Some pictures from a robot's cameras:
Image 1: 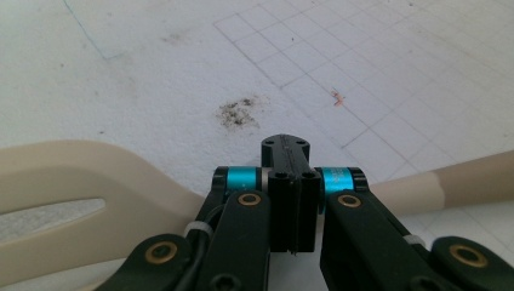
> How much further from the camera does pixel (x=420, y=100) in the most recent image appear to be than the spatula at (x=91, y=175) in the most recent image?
4.9 centimetres.
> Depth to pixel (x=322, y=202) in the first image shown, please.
7.6 centimetres.
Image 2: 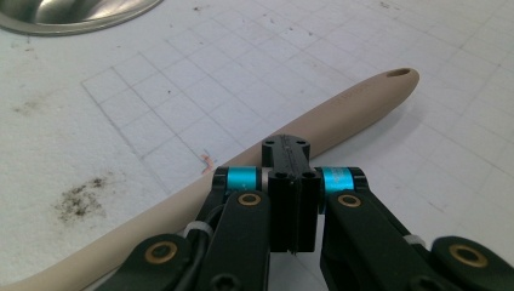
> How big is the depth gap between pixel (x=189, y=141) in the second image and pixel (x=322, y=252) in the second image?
5.9 centimetres.
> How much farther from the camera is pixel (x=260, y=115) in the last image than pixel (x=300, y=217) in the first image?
6.7 centimetres.
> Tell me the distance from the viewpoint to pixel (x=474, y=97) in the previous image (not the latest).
14.9 centimetres.
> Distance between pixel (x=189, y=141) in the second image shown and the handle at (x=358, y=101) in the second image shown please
8.2 centimetres.
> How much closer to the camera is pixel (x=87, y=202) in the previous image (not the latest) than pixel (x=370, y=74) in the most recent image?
6.2 centimetres.
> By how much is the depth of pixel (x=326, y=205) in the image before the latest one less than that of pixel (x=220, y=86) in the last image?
8.5 centimetres.
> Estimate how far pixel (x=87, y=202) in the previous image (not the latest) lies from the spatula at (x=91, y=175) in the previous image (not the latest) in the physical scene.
1.1 centimetres.
